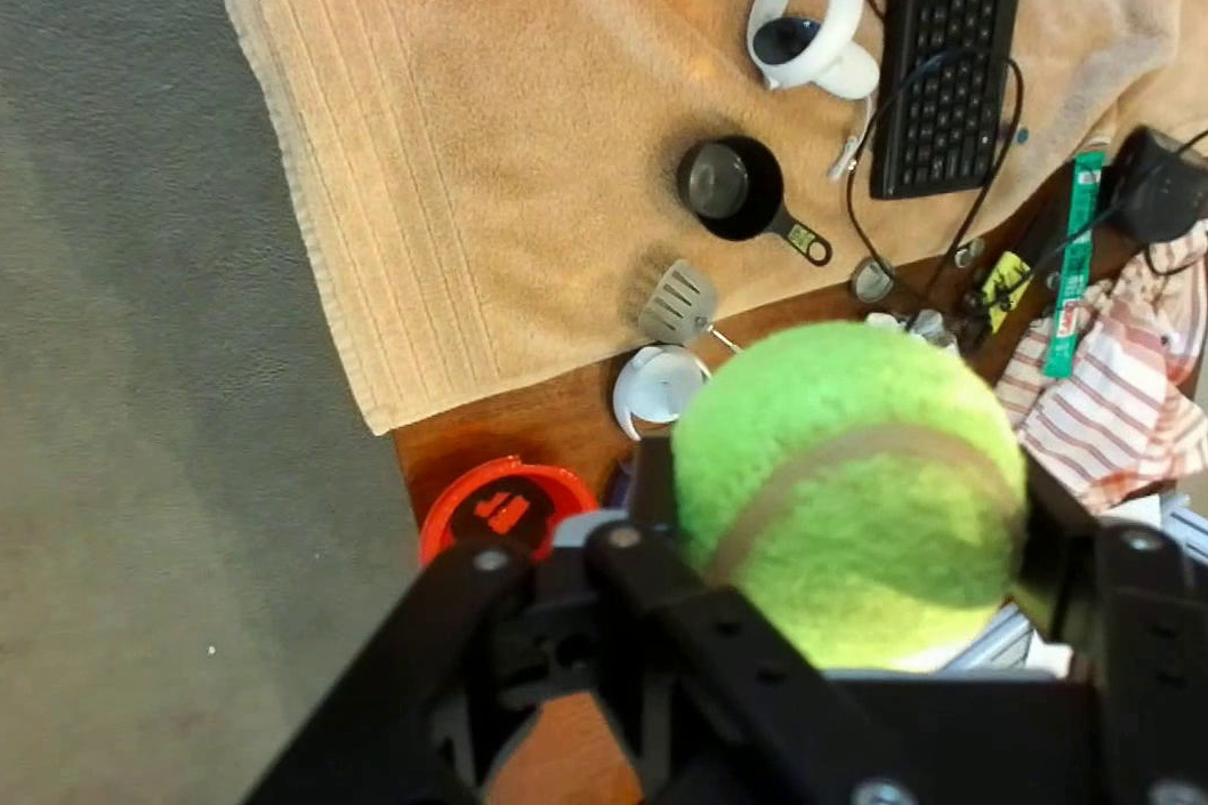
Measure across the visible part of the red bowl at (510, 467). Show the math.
Actual size ≈ 13.9 cm
Edge pixels: (426, 514), (596, 501)
Size in the image = √((596 − 426)² + (514 − 501)²) = 170 px
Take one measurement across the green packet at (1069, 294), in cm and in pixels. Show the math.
Actual size ≈ 26.0 cm
Edge pixels: (1058, 380), (1090, 150)
Size in the image = √((1090 − 1058)² + (380 − 150)²) = 232 px
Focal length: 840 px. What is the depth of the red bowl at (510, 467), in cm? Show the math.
Distance = focal length × actual size / size in the image = 840 × 13.9 / 170 = 68.7 cm
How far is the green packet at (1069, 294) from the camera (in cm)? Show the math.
Distance = focal length × actual size / size in the image = 840 × 26.0 / 232 = 94.1 cm
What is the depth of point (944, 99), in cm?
74.1
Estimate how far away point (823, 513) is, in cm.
13.1
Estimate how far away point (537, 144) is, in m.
0.623
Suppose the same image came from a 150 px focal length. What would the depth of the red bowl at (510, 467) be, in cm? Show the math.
Distance = focal length × actual size / size in the image = 150 × 13.9 / 170 = 12.3 cm
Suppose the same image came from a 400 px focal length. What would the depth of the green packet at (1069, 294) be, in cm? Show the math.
Distance = focal length × actual size / size in the image = 400 × 26.0 / 232 = 44.8 cm
